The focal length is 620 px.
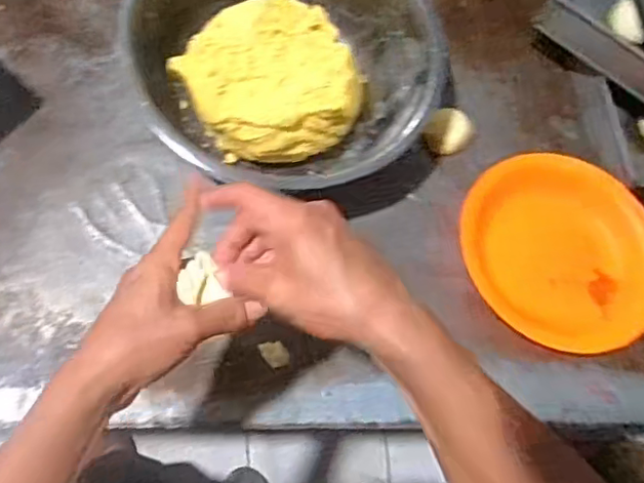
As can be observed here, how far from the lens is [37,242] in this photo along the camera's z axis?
2.171 feet

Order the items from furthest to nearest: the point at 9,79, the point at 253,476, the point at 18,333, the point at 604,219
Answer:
the point at 253,476
the point at 604,219
the point at 9,79
the point at 18,333

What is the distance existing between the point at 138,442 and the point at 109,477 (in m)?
0.089

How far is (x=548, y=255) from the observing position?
2.588ft

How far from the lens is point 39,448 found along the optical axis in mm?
337

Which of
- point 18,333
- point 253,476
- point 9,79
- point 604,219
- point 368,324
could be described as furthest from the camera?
point 253,476

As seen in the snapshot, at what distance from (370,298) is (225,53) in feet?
1.321

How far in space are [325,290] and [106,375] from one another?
5.63 inches

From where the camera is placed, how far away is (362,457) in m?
1.306

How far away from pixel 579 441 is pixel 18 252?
636 millimetres

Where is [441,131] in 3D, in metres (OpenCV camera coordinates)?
(0.141, -0.137, 0.782)

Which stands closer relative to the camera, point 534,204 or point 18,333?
point 18,333

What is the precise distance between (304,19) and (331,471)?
0.947 metres

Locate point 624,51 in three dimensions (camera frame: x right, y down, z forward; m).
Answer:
(0.346, -0.226, 0.777)

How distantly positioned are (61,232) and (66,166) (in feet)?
0.262

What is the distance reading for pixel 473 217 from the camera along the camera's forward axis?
77.4 centimetres

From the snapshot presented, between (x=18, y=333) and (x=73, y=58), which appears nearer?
(x=18, y=333)

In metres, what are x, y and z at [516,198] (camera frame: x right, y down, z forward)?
(0.227, -0.056, 0.794)

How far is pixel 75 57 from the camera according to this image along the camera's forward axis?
73.4 cm

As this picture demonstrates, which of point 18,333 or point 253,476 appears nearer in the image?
point 18,333

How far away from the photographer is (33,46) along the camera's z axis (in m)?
0.724

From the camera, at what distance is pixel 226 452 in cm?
133.7

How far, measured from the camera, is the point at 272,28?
2.305ft
